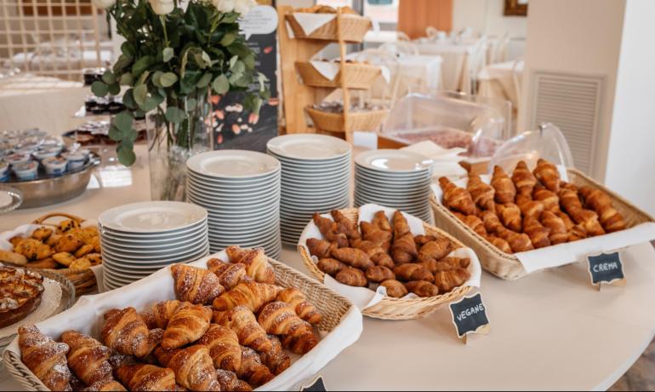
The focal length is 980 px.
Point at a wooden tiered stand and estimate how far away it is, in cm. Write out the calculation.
Location: (320, 86)
Edges: (291, 8), (345, 139)
Size in pixels = √((345 - 291)² + (139 - 8)²) = 142 px
Physical size ≈ 52.1 cm
Depth = focal length × physical size / size in pixels = 980 × 52.1 / 142 = 359.6 cm
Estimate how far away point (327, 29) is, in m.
3.467
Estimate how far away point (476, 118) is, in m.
3.205
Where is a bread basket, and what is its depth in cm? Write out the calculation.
Location: (390, 302)
Edges: (298, 250), (463, 295)
Size in pixels = √((463 - 298)² + (295 - 250)²) = 171 px
Physical size ≈ 32.2 cm
Depth = focal length × physical size / size in pixels = 980 × 32.2 / 171 = 184.5 cm
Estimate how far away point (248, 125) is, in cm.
267.0
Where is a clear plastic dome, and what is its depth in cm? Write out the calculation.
Location: (450, 121)
Edges: (387, 118), (509, 126)
Size in pixels = √((509 - 387)² + (126 - 118)²) = 122 px
Physical size ≈ 41.1 cm
Depth = focal length × physical size / size in pixels = 980 × 41.1 / 122 = 330.1 cm
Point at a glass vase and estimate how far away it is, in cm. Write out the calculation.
Location: (176, 145)
Edges: (158, 199), (194, 95)
Size in pixels = √((194 - 158)² + (199 - 95)²) = 110 px
Physical size ≈ 25.7 cm
Depth = focal length × physical size / size in pixels = 980 × 25.7 / 110 = 229.0 cm
